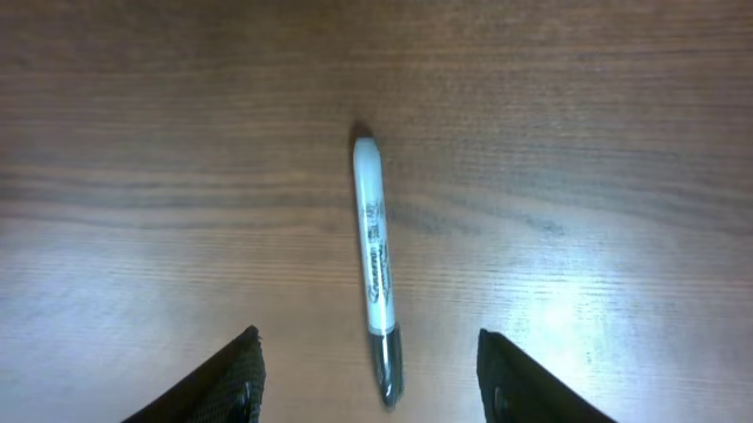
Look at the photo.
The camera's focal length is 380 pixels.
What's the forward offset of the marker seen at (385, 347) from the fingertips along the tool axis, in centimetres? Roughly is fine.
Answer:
6 cm
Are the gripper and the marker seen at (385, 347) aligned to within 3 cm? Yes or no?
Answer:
No
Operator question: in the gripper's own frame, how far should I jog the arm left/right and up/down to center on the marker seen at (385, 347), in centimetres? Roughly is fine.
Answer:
Right 1 cm; down 6 cm
